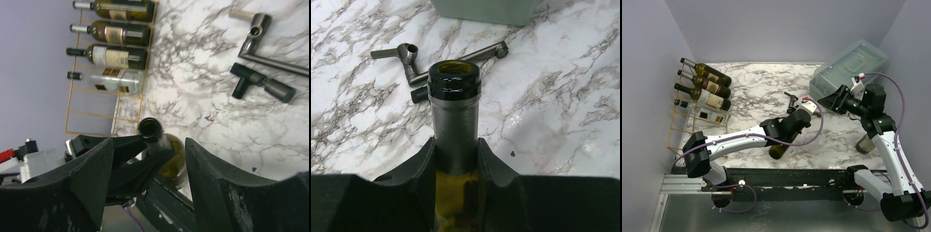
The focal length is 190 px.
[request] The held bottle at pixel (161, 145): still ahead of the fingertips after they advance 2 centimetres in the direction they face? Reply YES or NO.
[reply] YES.
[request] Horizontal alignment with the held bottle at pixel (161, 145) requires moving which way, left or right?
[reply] Right.
